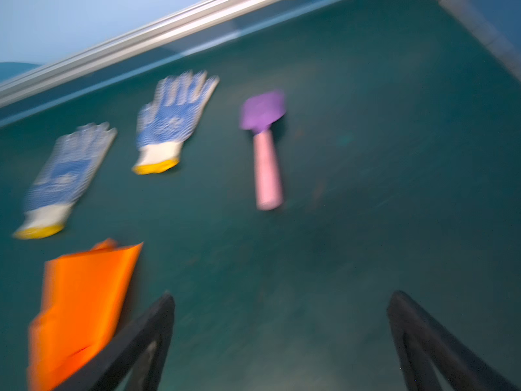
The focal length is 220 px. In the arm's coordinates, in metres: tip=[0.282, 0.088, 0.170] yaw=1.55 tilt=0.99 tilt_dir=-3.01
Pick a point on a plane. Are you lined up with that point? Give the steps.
Plane: at (79, 311)
Where the gripper would land if lowered vertically: (308, 309)
Gap right in the picture ≈ -0.278 m
Gap up in the picture ≈ 0.001 m
Picture right, in the arm's axes = (cos(yaw), sin(yaw)) = (cos(1.55), sin(1.55)) = (0.021, 1.000)
Picture up, in the arm's axes = (-sin(yaw), cos(yaw)) = (-1.000, 0.021)
Move = gap right × picture right + gap up × picture up = -0.278 × (0.021, 1.000) + 0.001 × (-1.000, 0.021) = (-0.007, -0.278) m
Goal = tip + move = (0.282, 0.088) + (-0.007, -0.278) = (0.275, -0.190) m
Distance to move = √((-0.007)² + (-0.278)²) = 0.278 m
Lined up (within 0.02 m)? 0.278 ≥ 0.02, so no
